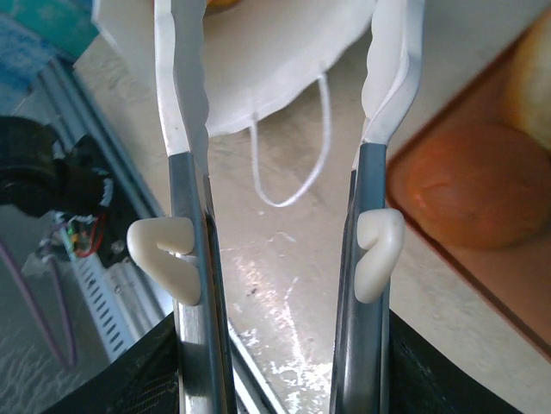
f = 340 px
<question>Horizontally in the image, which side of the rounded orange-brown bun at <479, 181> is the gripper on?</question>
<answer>left</answer>
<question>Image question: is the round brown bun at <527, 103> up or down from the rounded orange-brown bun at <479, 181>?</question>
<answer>up</answer>
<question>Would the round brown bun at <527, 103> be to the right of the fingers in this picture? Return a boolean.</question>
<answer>true</answer>
